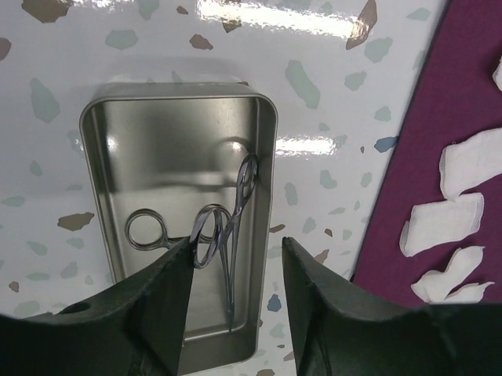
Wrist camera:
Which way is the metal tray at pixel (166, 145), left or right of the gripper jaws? left
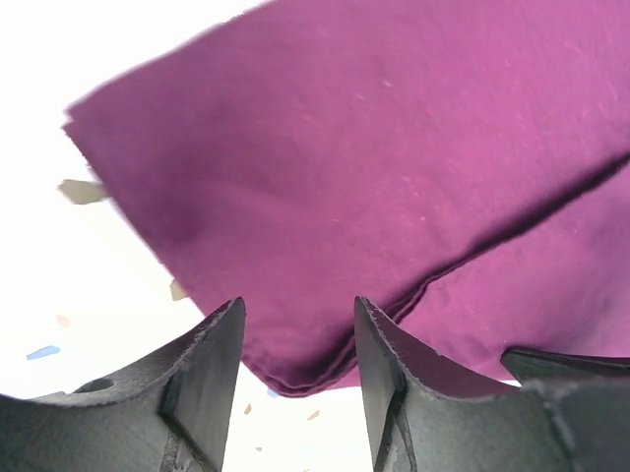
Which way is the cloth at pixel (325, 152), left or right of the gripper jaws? right
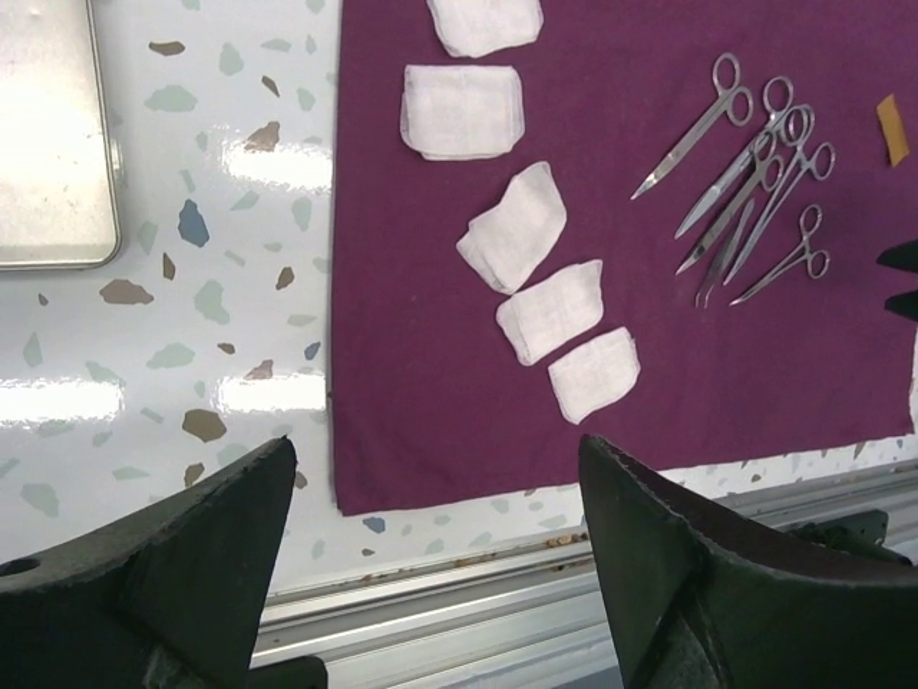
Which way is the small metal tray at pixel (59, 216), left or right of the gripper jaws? left
